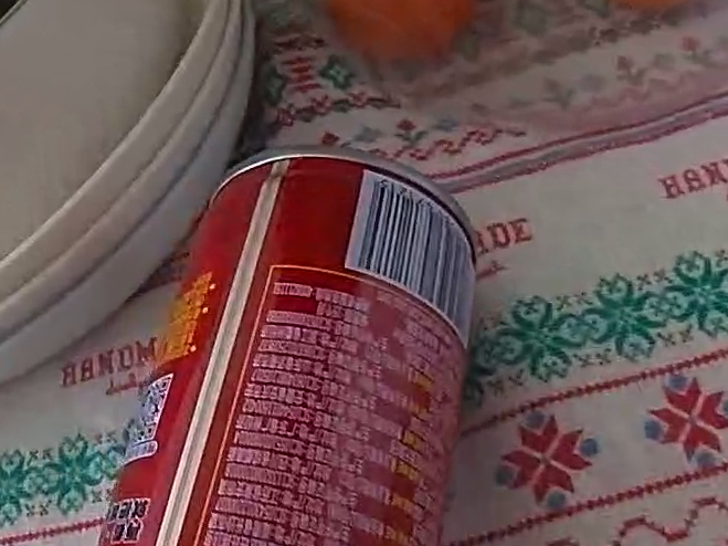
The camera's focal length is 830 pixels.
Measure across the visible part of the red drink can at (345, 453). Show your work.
True size ≈ 4.6 cm
Opposite edges: (156, 408), (449, 479)
Apparent size = √((449 - 156)² + (479 - 408)²) = 301 px
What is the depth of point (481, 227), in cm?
16.9
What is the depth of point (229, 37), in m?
0.181
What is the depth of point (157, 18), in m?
0.165
